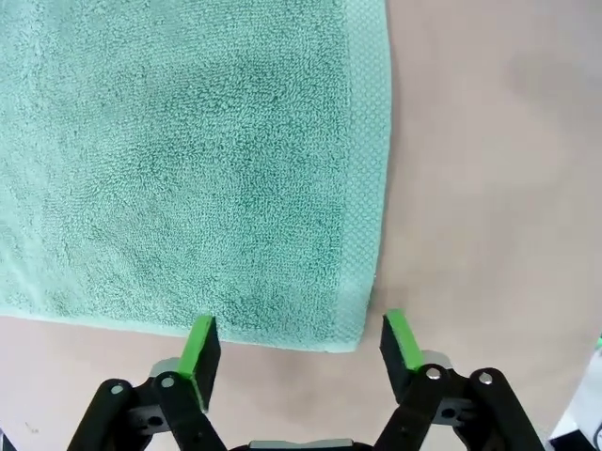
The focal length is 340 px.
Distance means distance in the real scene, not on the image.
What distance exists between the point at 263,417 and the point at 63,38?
242 millimetres

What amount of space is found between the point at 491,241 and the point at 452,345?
2.35 inches

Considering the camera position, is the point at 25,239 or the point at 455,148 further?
the point at 25,239

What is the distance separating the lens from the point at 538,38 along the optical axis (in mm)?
113

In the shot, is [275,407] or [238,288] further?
[275,407]

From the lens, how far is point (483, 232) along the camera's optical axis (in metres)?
0.144

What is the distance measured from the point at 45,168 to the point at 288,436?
214 mm

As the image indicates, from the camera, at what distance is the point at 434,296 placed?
6.10 inches

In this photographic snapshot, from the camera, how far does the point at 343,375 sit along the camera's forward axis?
0.564ft

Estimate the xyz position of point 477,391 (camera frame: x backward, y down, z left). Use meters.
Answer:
(-0.086, 0.048, -0.054)

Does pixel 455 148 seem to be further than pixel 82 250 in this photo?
No

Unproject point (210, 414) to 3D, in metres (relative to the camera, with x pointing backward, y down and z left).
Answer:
(-0.189, 0.116, 0.057)

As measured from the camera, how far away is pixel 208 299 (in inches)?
6.37

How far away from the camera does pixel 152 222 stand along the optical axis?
0.494ft

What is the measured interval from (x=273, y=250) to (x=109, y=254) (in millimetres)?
87

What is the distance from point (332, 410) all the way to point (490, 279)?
115mm

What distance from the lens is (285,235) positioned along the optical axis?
149 mm

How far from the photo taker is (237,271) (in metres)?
0.156

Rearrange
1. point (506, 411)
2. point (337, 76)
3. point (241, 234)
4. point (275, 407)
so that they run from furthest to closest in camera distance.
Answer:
point (275, 407) → point (241, 234) → point (337, 76) → point (506, 411)

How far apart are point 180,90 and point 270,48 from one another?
42mm

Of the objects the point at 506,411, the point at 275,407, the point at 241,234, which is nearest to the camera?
the point at 506,411

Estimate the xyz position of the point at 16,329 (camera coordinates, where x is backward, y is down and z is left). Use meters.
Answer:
(-0.184, 0.073, 0.213)

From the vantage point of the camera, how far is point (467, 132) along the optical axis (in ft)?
0.428
